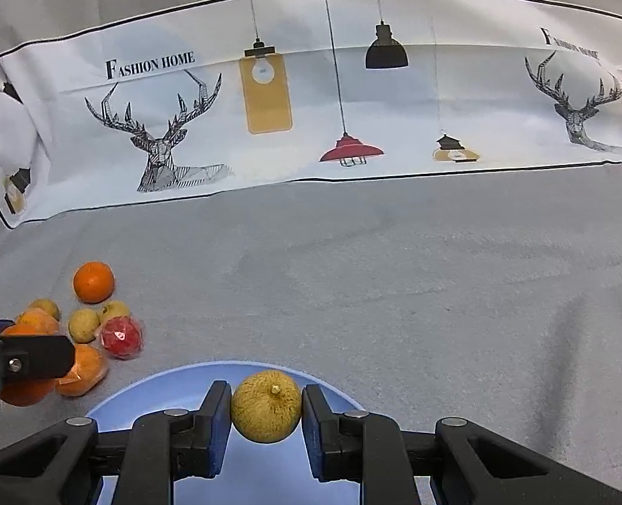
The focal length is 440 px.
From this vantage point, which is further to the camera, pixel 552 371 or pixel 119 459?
pixel 552 371

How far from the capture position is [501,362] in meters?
0.278

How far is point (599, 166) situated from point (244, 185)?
1.584 feet

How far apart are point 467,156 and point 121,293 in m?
0.438

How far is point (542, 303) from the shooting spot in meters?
0.318

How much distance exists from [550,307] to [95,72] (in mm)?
617

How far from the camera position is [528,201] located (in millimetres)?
445

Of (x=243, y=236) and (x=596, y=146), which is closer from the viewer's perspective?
(x=243, y=236)

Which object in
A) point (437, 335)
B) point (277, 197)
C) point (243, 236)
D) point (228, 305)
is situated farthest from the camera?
point (277, 197)

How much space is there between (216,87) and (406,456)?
0.583 meters

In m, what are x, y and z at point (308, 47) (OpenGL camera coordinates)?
(0.001, 0.274, -0.549)

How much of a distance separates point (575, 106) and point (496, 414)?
1.751 ft

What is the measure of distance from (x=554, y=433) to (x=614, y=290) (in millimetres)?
171

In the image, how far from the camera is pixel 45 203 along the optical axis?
534mm

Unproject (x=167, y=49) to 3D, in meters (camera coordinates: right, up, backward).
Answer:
(-0.192, 0.287, -0.549)

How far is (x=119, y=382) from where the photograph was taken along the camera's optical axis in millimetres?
284

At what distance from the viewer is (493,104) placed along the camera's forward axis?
0.573m

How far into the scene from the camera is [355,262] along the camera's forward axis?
37.9 cm

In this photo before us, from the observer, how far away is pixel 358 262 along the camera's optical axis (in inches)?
14.90

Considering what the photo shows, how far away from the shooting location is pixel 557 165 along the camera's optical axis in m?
0.518

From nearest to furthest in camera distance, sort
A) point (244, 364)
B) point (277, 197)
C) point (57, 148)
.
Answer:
point (244, 364) < point (277, 197) < point (57, 148)

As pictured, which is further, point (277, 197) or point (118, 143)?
point (118, 143)

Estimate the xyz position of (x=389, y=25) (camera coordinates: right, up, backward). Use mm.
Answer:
(109, 303, -529)
